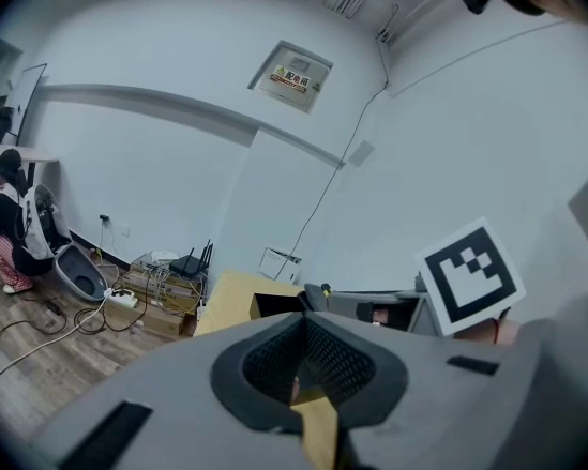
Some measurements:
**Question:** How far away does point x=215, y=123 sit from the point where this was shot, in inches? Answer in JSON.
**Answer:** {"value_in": 38.4}

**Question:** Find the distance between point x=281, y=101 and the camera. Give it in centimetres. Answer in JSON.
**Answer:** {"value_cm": 93.2}

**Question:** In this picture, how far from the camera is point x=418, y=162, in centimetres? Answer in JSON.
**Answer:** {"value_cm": 60.4}

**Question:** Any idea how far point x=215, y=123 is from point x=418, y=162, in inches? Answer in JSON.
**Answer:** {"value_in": 51.4}

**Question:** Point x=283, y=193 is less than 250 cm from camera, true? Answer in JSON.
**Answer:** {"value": true}

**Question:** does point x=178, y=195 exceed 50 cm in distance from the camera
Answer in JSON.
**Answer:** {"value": true}

